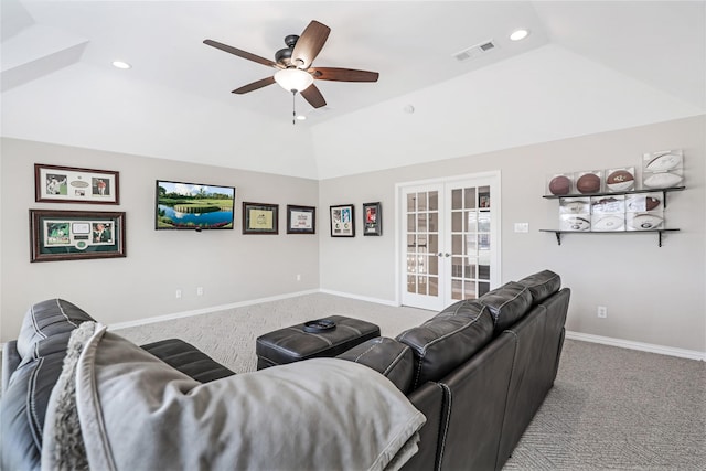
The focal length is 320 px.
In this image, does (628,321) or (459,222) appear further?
(459,222)

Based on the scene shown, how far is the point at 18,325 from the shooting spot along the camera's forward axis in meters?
3.61

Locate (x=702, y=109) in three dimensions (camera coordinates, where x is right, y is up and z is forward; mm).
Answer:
(3317, 1195, 3086)

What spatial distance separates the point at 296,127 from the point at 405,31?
9.79 ft

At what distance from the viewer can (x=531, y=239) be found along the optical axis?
13.5ft

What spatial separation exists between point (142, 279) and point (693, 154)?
6.48m

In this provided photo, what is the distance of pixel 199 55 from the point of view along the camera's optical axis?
10.3 feet

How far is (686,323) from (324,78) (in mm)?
4245

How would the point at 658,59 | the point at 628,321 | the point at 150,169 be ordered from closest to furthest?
the point at 658,59
the point at 628,321
the point at 150,169

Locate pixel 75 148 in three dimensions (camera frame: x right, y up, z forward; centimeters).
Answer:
(-336, 106, 394)

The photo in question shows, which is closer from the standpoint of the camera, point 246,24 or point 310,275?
point 246,24

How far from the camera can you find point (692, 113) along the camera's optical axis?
3137 mm

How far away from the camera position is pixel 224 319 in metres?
4.66

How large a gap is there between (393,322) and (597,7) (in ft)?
12.4

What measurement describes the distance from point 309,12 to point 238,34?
0.71m

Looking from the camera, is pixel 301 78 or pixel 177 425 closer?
pixel 177 425

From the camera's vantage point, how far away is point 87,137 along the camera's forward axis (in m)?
3.94

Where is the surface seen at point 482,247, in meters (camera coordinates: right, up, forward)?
(1.84, -0.17, 4.60)

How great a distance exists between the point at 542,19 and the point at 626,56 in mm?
796

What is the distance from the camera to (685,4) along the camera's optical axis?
6.27 ft

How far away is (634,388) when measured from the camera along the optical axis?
261cm

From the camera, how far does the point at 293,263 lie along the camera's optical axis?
6.25m

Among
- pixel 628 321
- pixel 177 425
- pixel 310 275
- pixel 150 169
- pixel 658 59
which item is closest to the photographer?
pixel 177 425
